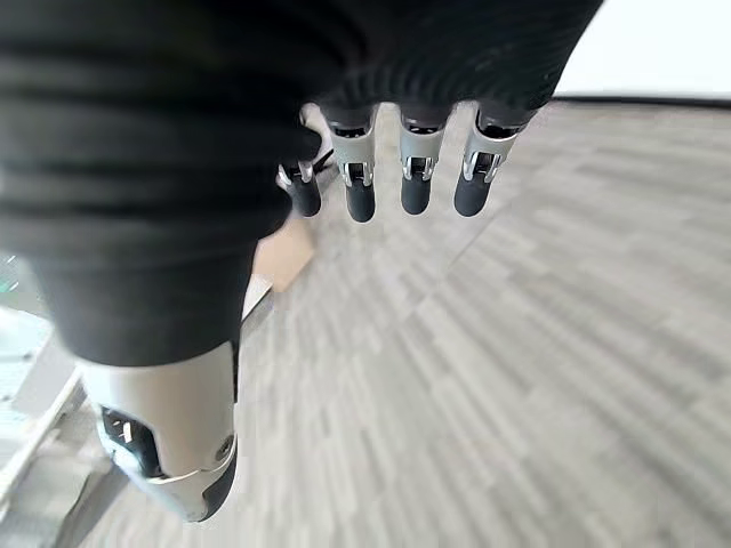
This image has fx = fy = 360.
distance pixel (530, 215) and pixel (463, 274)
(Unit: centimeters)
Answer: Best guess: 25.6 cm.
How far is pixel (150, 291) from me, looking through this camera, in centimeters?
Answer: Somewhere near 7.6 cm.
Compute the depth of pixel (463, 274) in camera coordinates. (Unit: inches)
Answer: I'd say 45.0 in.
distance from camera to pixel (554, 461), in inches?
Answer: Pixel (554, 461) sits about 27.3 in away.
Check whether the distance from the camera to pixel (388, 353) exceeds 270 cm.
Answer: Nope
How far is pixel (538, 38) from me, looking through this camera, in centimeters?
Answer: Roughly 6.7 cm from the viewpoint.
